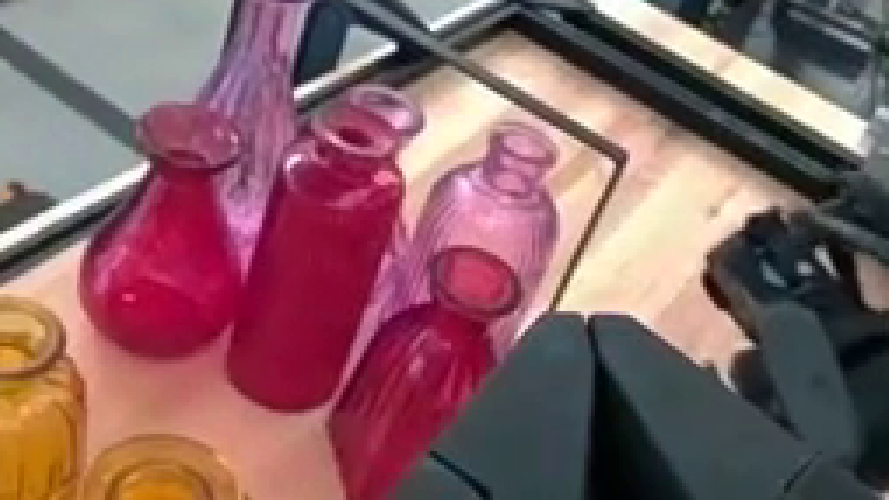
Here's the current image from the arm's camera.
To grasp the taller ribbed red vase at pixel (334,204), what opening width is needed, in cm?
4.8 centimeters
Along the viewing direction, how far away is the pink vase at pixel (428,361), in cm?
44.2 centimeters
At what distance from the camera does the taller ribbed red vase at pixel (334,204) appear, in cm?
43.0 centimeters
